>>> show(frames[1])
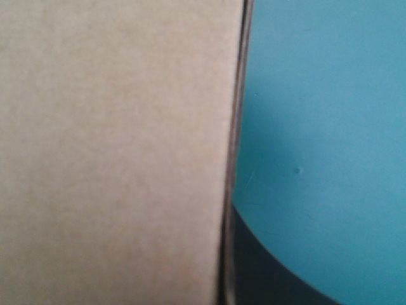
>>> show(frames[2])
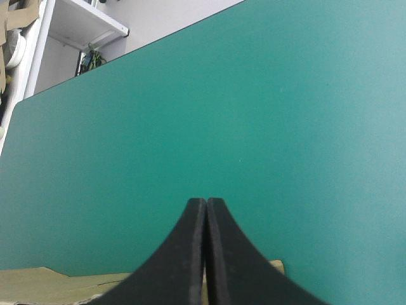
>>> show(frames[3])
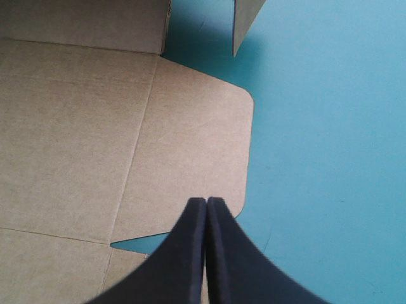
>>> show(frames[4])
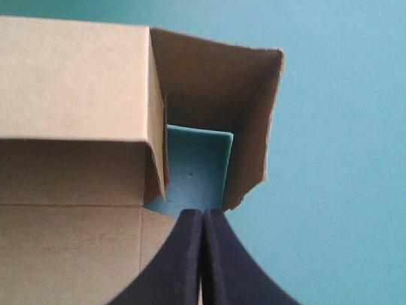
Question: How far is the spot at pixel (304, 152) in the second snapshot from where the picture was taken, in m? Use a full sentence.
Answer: The spot at pixel (304, 152) in the second snapshot sits 0.305 m from the camera.

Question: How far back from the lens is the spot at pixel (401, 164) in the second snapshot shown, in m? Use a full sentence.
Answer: The range from the camera to the spot at pixel (401, 164) in the second snapshot shown is 0.248 m.

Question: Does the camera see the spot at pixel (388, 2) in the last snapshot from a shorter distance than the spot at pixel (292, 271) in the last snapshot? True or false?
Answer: False.

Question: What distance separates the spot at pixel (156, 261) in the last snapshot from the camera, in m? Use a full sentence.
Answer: Relative to the camera, the spot at pixel (156, 261) in the last snapshot sits at a depth of 0.087 m.

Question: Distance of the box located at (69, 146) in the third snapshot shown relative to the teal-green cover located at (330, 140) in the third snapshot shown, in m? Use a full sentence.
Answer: The vector from the teal-green cover located at (330, 140) in the third snapshot shown to the box located at (69, 146) in the third snapshot shown has a length of 0.223 m.

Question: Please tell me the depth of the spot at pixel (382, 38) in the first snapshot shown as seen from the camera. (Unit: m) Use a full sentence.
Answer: From where the picture was taken, the spot at pixel (382, 38) in the first snapshot shown is about 0.228 m away.

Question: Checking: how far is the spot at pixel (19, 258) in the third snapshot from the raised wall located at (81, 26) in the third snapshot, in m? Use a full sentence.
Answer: The Euclidean distance from the spot at pixel (19, 258) in the third snapshot to the raised wall located at (81, 26) in the third snapshot measures 0.219 m.

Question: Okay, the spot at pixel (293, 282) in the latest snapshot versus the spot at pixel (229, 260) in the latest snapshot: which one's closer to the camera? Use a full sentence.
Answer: In the comparison between the spot at pixel (293, 282) in the latest snapshot and the spot at pixel (229, 260) in the latest snapshot, the closer to the camera is the spot at pixel (229, 260) in the latest snapshot.

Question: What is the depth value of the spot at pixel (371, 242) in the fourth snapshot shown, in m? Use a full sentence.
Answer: The camera is separated from the spot at pixel (371, 242) in the fourth snapshot shown by 0.430 m.

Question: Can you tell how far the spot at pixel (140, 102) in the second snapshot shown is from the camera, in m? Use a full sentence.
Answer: The picture puts the spot at pixel (140, 102) in the second snapshot shown at a depth of 0.478 m.

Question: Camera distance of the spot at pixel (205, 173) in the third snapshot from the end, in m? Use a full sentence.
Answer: In camera coordinates, the spot at pixel (205, 173) in the third snapshot from the end has a depth of 0.381 m.

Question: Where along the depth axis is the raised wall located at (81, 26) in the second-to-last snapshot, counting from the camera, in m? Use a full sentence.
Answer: Seen from the camera, the raised wall located at (81, 26) in the second-to-last snapshot lies at a depth of 0.318 m.

